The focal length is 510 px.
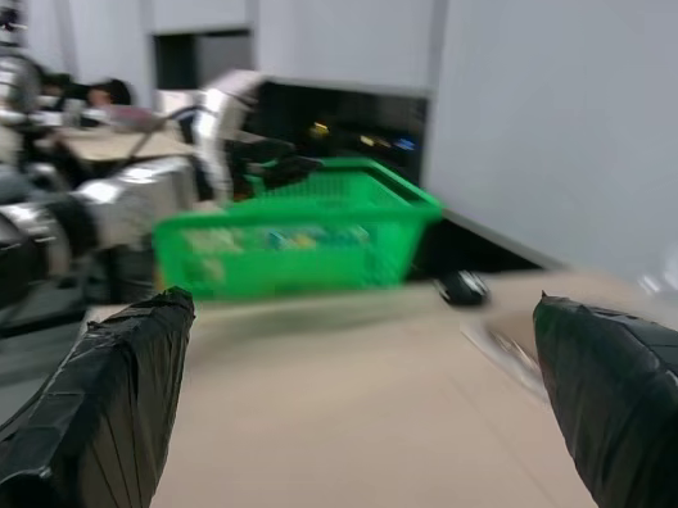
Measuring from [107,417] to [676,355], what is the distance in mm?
75

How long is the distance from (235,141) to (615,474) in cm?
51.6

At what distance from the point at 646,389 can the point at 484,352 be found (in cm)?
52.7

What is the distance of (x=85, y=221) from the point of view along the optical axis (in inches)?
17.15

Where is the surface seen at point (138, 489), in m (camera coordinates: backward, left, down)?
(-0.070, 0.029, 0.034)

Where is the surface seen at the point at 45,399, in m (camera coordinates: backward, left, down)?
(-0.059, 0.036, 0.018)

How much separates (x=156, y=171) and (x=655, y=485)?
50.7cm

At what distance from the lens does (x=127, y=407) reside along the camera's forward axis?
66mm

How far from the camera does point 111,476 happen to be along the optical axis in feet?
0.200

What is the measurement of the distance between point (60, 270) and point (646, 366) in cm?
43.9

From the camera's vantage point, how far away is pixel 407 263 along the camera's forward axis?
755 mm

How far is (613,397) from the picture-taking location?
74 millimetres

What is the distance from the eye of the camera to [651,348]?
7.2 cm

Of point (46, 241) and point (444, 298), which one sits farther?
point (444, 298)

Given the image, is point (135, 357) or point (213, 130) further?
point (213, 130)

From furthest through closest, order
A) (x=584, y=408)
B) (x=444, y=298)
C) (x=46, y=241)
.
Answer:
1. (x=444, y=298)
2. (x=46, y=241)
3. (x=584, y=408)

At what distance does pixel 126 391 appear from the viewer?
0.217ft

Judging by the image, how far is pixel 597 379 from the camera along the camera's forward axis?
79mm

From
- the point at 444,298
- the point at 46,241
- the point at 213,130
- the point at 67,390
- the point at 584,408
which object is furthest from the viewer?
the point at 444,298

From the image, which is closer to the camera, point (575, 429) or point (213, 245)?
point (575, 429)

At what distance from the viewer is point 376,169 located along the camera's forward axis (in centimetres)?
88.8

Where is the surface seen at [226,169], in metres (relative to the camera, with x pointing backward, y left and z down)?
(-0.540, 0.121, -0.090)
